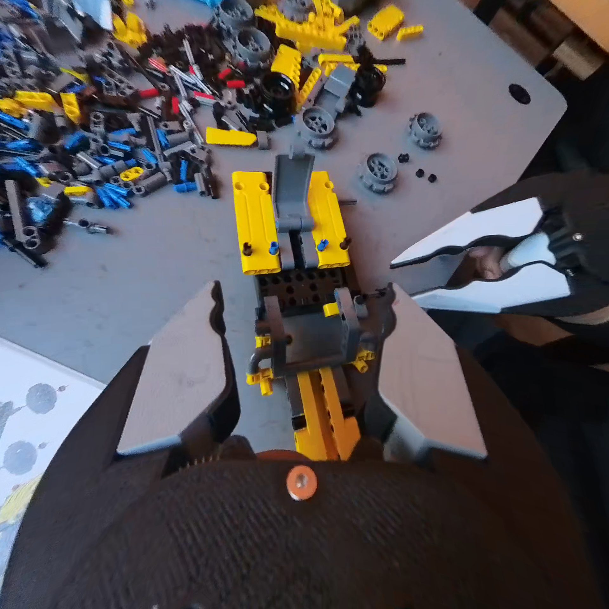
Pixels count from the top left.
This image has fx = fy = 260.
When you look at this picture and think about how far things are from the camera, which would you say is nearer, the grey table at column 99, row 296 or the spot at column 186, row 81?
Answer: grey table at column 99, row 296
What distance is the instruction sheet at column 33, row 412 from the camera at? In mm, please. No need to be exact. Just the number.
Answer: 138
Can you estimate how far the instruction sheet at column 33, row 412 is from the grey table at column 99, row 296? In mm, please. No need to be exact. Just the number.
Answer: 70
closer to camera: the spot at column 199, row 163 or the spot at column 47, row 482?
Answer: spot at column 47, row 482
At what distance from the camera does the spot at column 575, row 114 appear? In mm, please. No need to be exact. Just the number.
Answer: 704
Give me the depth of the spot at column 502, row 75. In mm, please. No need to be exact. Just the number.
Answer: 341
